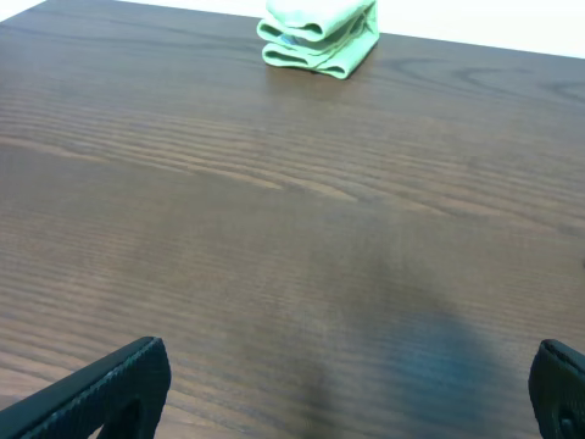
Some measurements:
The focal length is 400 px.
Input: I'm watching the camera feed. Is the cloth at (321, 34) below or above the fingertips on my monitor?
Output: above
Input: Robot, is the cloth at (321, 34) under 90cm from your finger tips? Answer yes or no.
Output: yes
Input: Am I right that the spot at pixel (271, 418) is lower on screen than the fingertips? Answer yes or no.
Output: yes
